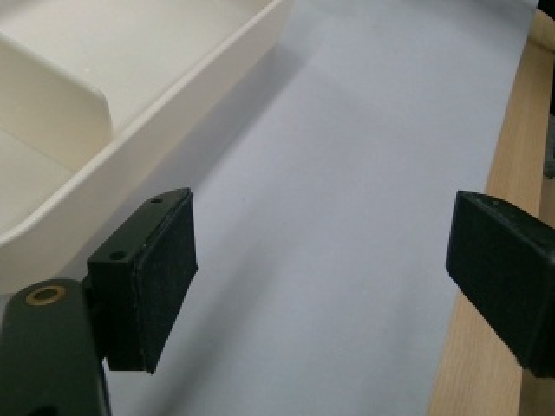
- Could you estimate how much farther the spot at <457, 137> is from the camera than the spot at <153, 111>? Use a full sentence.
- Measured from the camera, the spot at <457, 137> sits behind the spot at <153, 111> by 12.0 centimetres.
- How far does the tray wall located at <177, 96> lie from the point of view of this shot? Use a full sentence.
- The tray wall located at <177, 96> is at a depth of 13.5 centimetres.
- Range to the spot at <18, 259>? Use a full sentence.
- The distance between the lens and the spot at <18, 259> is 10.4 centimetres.
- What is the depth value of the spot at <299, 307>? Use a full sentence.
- The spot at <299, 307> has a depth from the camera of 16.1 centimetres.
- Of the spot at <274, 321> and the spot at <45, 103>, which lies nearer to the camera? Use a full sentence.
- Of the spot at <274, 321> and the spot at <45, 103>, the camera is closer to the spot at <45, 103>.
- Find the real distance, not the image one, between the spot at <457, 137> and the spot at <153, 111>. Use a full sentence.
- The distance separating the spot at <457, 137> and the spot at <153, 111> is roughly 20.1 centimetres.
